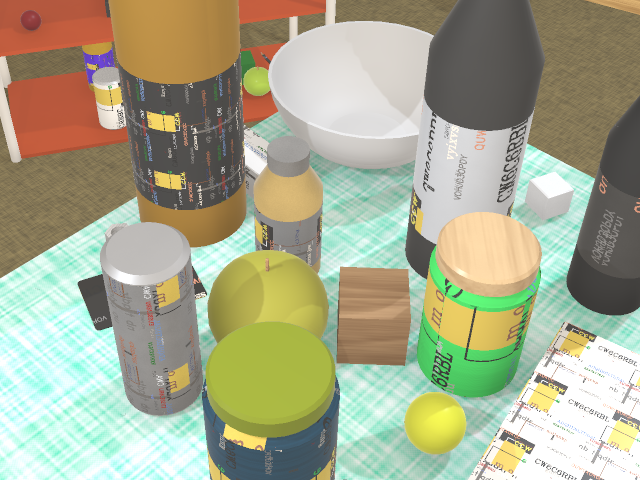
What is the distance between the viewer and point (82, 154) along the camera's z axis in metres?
2.000

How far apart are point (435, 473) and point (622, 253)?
0.206m

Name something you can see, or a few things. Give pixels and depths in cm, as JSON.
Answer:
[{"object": "block", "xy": [549, 195], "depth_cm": 76.9}, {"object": "jar", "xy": [478, 303], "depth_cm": 58.4}]

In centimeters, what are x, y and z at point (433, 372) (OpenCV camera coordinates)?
(7.7, 9.0, 64.7)

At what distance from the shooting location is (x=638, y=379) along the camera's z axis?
634 millimetres

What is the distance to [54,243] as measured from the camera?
180.5 cm

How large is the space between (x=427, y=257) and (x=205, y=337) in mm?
177

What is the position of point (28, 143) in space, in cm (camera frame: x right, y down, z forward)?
(-61.6, -20.4, 200.9)

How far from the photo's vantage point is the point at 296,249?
0.698m

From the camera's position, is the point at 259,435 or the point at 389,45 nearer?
the point at 259,435

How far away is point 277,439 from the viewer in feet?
1.534

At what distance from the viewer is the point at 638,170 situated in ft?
2.034

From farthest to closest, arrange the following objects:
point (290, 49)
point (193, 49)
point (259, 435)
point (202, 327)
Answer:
point (290, 49) > point (202, 327) > point (193, 49) > point (259, 435)

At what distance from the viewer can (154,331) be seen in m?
0.573

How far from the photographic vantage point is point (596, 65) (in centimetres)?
229.2

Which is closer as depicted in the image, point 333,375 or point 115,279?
point 333,375

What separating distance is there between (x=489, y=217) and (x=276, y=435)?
0.227 metres

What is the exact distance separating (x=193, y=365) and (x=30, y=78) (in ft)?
5.724
